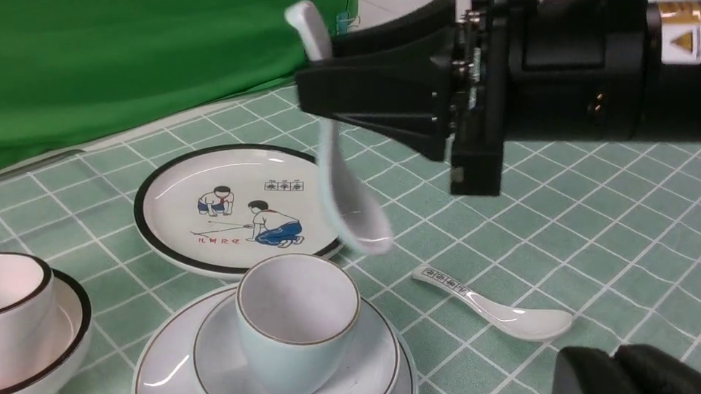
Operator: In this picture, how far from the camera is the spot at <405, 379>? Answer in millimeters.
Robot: 427 mm
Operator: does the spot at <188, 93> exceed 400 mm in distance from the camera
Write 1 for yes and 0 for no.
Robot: 1
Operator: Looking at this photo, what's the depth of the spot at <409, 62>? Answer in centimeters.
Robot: 27.3 cm
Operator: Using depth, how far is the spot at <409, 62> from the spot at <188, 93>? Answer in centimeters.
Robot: 50.3 cm
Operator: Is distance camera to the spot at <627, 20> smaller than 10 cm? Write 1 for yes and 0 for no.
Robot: 0
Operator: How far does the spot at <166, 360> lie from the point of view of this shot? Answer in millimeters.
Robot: 426 mm
